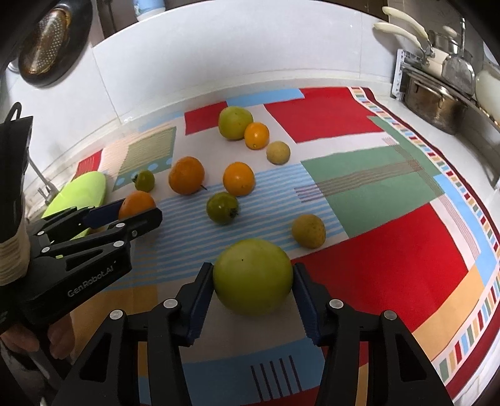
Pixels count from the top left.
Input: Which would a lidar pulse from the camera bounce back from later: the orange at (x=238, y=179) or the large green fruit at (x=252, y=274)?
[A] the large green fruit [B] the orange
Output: B
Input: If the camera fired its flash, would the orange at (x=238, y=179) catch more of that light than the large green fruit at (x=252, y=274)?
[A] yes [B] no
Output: B
